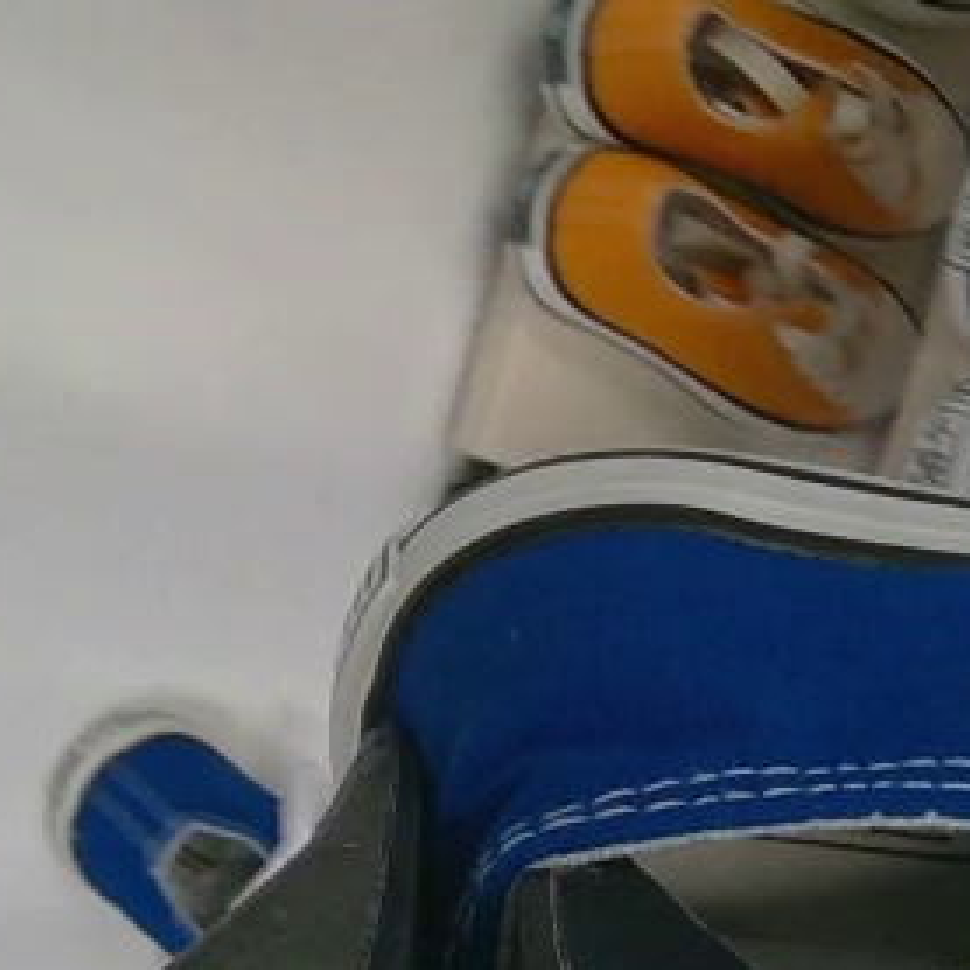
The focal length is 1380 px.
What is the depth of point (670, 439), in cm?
61.4
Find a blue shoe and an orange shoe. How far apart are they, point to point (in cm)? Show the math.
Blue shoe: pixel (166, 824), depth ≈ 45.6 cm
Orange shoe: pixel (688, 68), depth ≈ 47.5 cm
Offset across the image ≈ 31.3 cm
Depth offset = 47.5 - 45.6 = 1.9 cm
Straight-line distance = √(offset across the image² + depth offset²) = √(31.3² + 1.9²) = 31.4 cm
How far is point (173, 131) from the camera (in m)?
0.465
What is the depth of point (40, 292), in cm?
45.2
